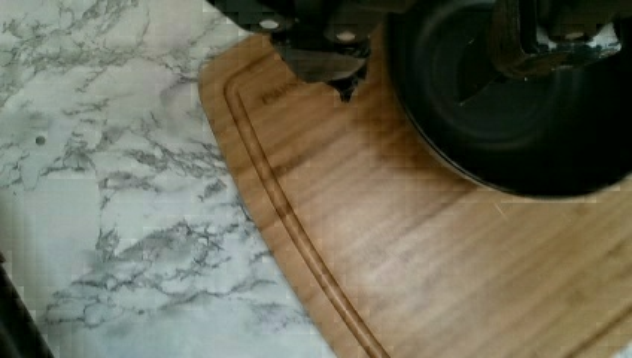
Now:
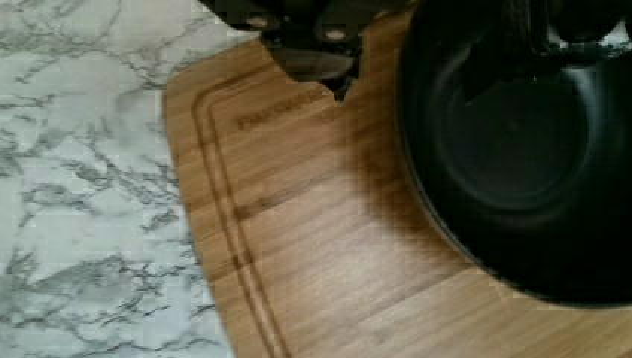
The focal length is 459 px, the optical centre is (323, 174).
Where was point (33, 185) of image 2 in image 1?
[105, 174]
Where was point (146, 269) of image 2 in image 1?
[208, 230]
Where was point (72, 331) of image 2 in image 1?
[156, 288]
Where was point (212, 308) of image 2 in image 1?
[266, 254]
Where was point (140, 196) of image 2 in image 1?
[193, 172]
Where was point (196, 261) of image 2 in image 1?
[246, 219]
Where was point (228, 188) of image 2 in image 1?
[263, 154]
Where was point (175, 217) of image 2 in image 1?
[223, 185]
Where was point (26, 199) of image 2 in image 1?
[101, 186]
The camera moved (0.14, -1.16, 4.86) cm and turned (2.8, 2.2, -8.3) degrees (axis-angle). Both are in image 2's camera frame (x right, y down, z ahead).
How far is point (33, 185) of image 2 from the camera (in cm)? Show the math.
In image 1: (105, 174)
Lens distortion: small
Without the rotation = (105, 174) rotated by (-2.8, -2.2, 8.3) degrees = (84, 163)
Disparity in x = 84 - 33 = 51 px
Pixels from centre = 84 - 323 = -239 px
Depth = (focal length × move right - pixels from centre × move ahead) / disparity = (459 × 0.14 - (-239) × 4.86) / 51 = (64.26 - (-1161.54)) / 51 = 1225.8 / 51 = 24.0 cm
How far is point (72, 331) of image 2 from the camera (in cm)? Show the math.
In image 1: (156, 288)
Lens distortion: small
Without the rotation = (156, 288) rotated by (-2.8, -2.2, 8.3) degrees = (117, 287)
Disparity in x = 117 - 72 = 45 px
Pixels from centre = 117 - 323 = -206 px
Depth = (focal length × move right - pixels from centre × move ahead) / disparity = (459 × 0.14 - (-206) × 4.86) / 45 = (64.26 - (-1001.16)) / 45 = 1065.42 / 45 = 23.7 cm
